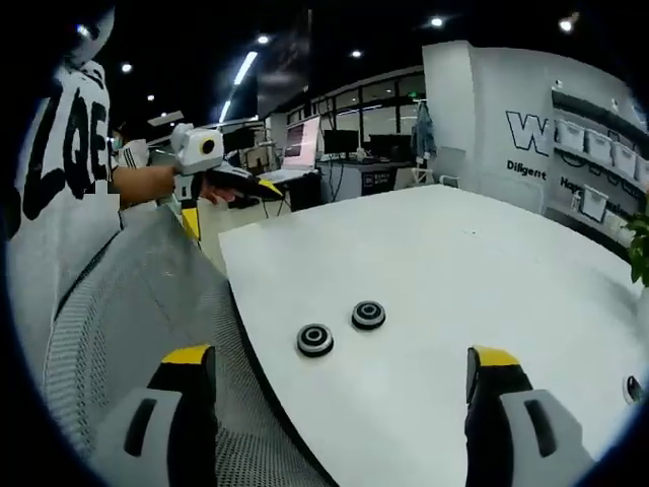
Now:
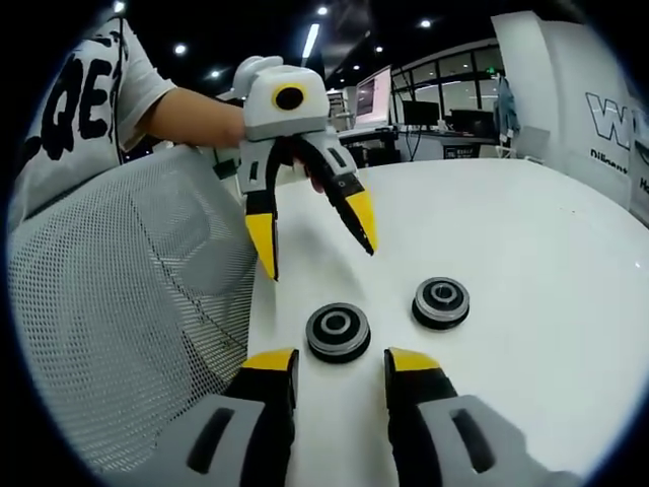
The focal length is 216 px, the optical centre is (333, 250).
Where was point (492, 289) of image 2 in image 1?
[398, 303]
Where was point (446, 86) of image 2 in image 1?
[367, 111]
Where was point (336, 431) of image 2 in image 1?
[332, 389]
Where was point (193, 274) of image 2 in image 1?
[207, 320]
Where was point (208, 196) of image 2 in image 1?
[189, 253]
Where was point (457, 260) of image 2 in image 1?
[375, 288]
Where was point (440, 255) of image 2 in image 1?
[363, 286]
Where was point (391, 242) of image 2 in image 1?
[329, 281]
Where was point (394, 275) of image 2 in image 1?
[336, 303]
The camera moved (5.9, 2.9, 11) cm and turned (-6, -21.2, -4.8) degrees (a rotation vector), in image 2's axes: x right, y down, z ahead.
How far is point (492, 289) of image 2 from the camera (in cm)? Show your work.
Same point in image 1: (398, 303)
Lens distortion: too large to triangulate
Depth by eye ≈ 15.3 cm
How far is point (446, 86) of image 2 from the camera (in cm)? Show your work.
Same point in image 1: (367, 111)
Lens distortion: too large to triangulate
Depth by eye ≈ 260.7 cm
